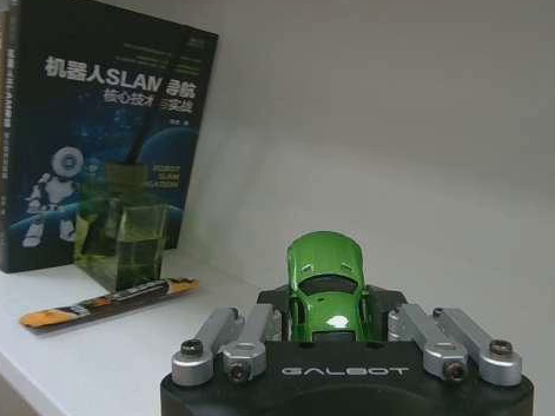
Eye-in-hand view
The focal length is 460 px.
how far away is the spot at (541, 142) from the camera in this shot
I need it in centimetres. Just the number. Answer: 33.4
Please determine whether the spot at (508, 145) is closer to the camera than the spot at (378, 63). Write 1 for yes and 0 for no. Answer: 1
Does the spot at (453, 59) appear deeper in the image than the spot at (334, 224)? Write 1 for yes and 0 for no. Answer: 0
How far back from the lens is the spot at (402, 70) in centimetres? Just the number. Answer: 40.1
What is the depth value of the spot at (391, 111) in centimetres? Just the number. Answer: 41.2
